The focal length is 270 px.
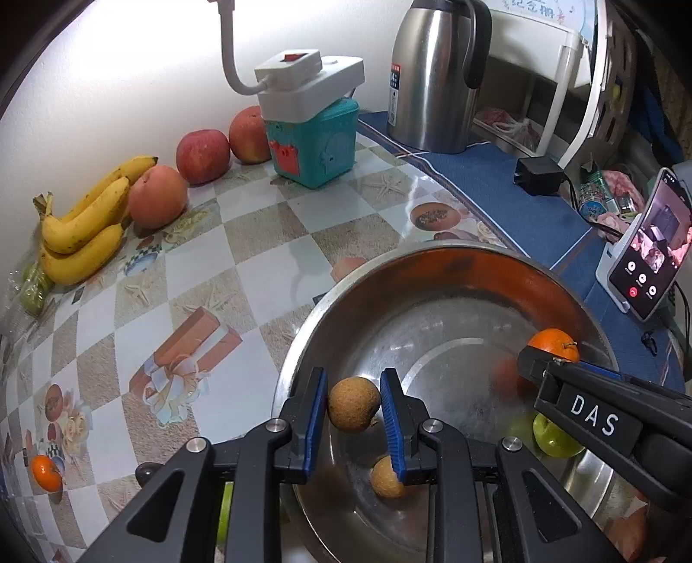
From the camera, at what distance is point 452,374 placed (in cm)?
15.8

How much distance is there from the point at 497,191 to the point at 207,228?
32.4cm

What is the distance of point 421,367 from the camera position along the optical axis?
16.1 cm

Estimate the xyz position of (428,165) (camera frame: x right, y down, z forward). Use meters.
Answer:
(0.095, -0.171, 0.284)

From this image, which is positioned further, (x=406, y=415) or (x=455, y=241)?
(x=455, y=241)

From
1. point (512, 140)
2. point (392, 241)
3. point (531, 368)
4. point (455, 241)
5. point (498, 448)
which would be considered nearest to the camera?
point (498, 448)

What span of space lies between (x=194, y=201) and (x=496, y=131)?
51.9cm

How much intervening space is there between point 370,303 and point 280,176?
20.5 centimetres

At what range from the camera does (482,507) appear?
0.110 metres

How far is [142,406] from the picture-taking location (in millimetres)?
139

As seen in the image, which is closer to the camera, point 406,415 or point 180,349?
point 406,415

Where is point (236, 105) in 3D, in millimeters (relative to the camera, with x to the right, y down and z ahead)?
(-164, -286, 276)

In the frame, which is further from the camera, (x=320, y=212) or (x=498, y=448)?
(x=320, y=212)

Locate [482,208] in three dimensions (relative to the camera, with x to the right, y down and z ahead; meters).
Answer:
(0.140, -0.103, 0.244)

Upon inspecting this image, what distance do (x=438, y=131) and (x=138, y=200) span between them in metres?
0.371

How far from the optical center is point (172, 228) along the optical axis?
23.1 centimetres

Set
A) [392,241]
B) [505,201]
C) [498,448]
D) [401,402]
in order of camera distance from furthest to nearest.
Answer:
1. [505,201]
2. [392,241]
3. [401,402]
4. [498,448]

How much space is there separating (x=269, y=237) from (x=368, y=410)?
6.56 inches

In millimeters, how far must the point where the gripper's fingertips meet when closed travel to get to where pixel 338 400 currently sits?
21

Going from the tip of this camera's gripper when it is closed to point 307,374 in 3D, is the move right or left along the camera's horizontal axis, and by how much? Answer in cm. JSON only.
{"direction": "left", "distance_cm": 2.2}

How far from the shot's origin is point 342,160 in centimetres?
25.0

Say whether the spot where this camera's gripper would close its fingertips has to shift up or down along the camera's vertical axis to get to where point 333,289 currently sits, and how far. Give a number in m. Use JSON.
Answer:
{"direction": "up", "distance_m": 0.043}

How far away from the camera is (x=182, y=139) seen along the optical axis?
24.0 cm

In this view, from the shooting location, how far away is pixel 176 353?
0.529 ft

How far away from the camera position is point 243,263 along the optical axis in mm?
201

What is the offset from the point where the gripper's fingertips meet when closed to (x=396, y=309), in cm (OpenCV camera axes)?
(3.0, -3.2, 4.2)

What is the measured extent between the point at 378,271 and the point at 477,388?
9.9cm
